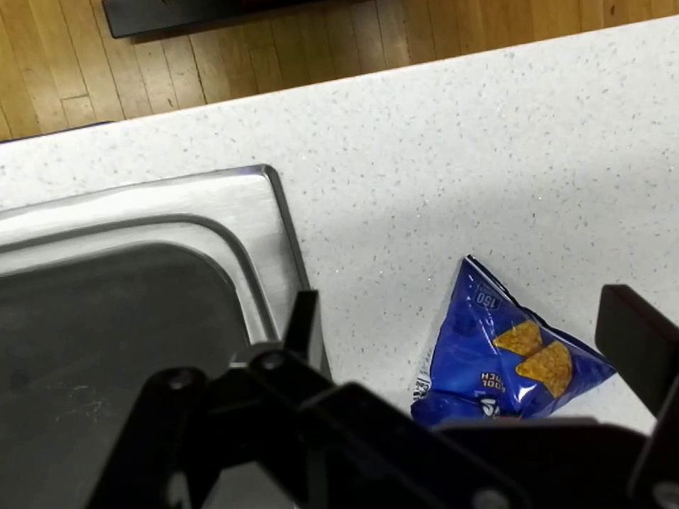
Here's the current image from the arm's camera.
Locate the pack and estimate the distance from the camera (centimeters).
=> x=491, y=346, 32.7 centimeters
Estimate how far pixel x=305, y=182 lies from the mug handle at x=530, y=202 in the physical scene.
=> mug handle not found
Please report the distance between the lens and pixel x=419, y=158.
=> 34.6 centimeters
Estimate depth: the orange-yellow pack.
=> not in the image
